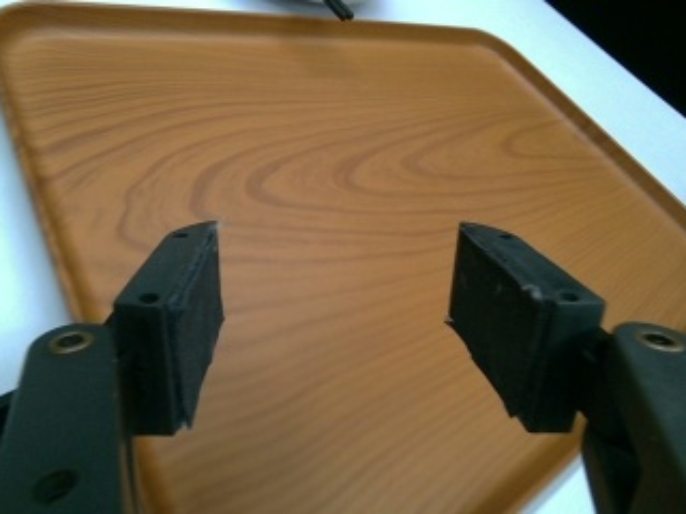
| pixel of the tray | (337, 193) |
